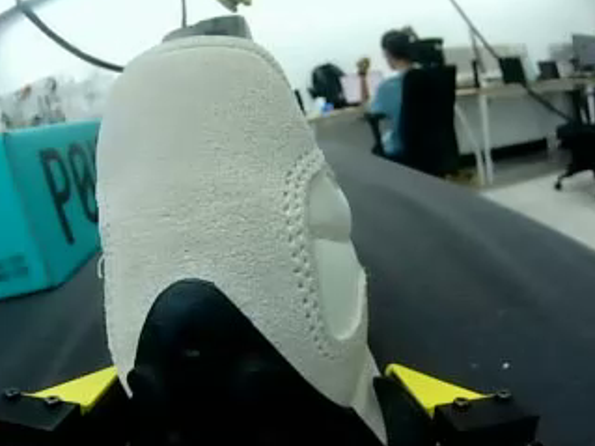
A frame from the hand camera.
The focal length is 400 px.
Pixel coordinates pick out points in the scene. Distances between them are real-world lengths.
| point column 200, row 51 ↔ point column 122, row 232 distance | 5 centimetres |
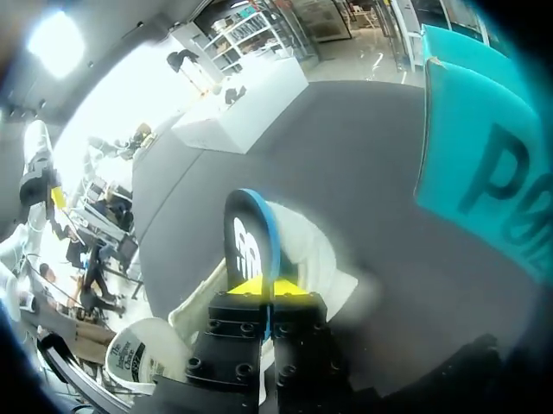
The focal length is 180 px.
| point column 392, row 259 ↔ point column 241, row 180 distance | 27 centimetres |
